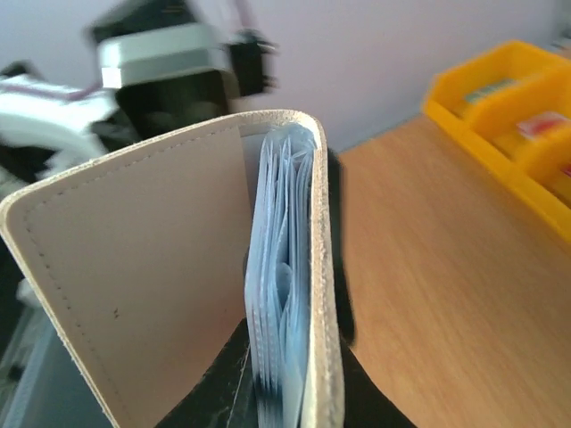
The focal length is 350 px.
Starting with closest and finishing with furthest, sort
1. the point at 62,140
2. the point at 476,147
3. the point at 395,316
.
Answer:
the point at 62,140
the point at 395,316
the point at 476,147

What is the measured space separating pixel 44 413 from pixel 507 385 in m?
0.682

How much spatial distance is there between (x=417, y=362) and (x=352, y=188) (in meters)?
0.314

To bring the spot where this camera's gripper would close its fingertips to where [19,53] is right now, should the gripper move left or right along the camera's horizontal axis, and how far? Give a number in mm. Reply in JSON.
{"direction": "left", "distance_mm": 431}

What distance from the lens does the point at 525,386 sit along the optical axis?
345mm

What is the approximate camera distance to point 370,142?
692mm

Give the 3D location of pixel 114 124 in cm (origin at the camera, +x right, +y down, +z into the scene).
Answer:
(-13.6, -7.0, 28.1)

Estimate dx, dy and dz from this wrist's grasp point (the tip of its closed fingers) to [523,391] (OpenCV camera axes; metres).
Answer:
(0.237, 0.145, 0.248)

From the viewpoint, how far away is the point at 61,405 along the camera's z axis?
57.3 centimetres

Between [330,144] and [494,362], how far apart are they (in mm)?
541

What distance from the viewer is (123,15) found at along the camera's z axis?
18.6cm

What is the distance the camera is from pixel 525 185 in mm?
444

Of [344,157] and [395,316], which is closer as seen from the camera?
[395,316]

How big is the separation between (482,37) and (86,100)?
72.9 cm

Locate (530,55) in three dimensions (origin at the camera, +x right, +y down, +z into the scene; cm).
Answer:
(39.9, -25.1, 55.9)

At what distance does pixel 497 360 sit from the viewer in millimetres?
369

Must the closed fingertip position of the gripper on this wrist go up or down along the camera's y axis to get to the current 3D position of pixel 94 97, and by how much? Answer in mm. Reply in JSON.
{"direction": "up", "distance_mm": 136}

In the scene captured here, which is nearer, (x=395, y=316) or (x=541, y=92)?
(x=395, y=316)

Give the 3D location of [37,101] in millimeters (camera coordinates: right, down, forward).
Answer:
(-232, -104, 327)

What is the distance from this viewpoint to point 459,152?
57.8cm

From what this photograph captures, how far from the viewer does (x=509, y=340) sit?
37.6 centimetres

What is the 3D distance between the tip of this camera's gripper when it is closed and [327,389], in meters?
0.040

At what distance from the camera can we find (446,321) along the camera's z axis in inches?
16.38

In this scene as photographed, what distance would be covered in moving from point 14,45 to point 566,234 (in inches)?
32.45

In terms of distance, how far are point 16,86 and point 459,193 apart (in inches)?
22.53

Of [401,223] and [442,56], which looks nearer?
[401,223]

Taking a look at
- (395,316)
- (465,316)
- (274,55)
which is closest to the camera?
(465,316)
